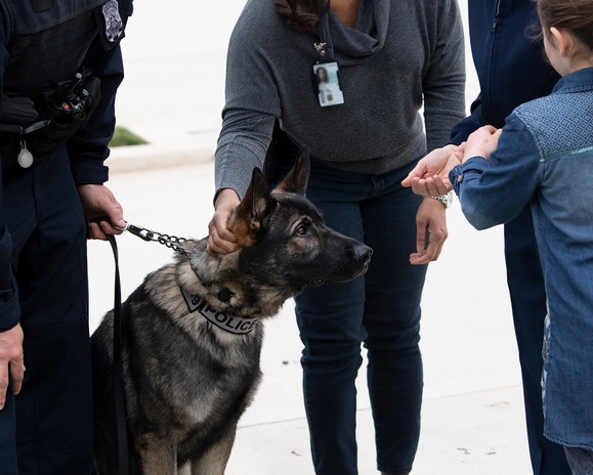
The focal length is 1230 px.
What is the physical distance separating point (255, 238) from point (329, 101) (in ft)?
1.49

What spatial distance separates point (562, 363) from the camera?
2750mm

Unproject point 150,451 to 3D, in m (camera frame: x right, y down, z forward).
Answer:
(-0.42, 0.62, 3.57)

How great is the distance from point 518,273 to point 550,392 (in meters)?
0.48

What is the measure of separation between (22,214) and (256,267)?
0.67 meters

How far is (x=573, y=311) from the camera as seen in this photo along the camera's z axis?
2.72 meters

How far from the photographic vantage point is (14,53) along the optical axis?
9.93 feet

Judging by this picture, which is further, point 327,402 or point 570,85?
point 327,402

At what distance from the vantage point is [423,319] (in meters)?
5.66

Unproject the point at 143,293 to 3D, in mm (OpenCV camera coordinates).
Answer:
(-463, 169, 3739)

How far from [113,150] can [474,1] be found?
5213mm

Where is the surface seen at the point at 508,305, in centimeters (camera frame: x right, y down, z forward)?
(100, 32, 576)

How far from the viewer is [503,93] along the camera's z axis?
307cm

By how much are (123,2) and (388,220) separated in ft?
3.35

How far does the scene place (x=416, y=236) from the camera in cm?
370

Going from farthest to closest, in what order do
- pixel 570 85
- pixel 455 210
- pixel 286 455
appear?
pixel 455 210 → pixel 286 455 → pixel 570 85

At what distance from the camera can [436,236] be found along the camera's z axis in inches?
141

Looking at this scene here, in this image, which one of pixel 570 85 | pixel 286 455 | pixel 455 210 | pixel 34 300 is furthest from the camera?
pixel 455 210

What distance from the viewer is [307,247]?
3.42 m

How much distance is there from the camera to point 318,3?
11.4 feet

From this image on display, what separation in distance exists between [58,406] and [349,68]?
1287mm

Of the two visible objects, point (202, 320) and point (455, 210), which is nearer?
point (202, 320)
